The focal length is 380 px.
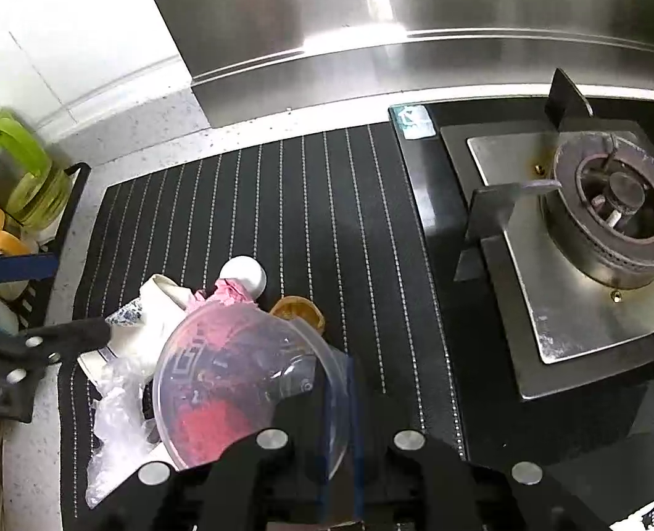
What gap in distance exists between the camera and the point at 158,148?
373 millimetres

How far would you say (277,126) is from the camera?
0.351 meters

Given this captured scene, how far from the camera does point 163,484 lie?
0.060 m

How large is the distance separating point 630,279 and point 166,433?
27.0 centimetres

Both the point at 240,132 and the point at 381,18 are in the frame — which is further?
the point at 240,132

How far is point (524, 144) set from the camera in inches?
10.80

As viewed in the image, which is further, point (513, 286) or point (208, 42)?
point (208, 42)

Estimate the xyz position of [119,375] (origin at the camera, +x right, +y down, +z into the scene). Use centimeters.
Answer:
(-12.7, 6.6, 19.9)

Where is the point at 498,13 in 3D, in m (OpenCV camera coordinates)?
(0.159, -0.238, 0.271)

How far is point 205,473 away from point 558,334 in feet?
0.698

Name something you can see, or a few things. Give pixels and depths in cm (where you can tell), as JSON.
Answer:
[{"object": "gas stove", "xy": [606, 219], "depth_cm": 20.1}, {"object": "clear plastic cup", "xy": [242, 374]}]

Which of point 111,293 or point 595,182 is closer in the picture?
point 595,182

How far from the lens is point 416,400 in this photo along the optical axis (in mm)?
210

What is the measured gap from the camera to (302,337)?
111 millimetres

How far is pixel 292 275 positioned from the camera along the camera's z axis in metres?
0.266

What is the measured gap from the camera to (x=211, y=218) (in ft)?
1.007

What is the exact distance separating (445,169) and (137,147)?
32.6cm

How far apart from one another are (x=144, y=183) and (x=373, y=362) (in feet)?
0.940
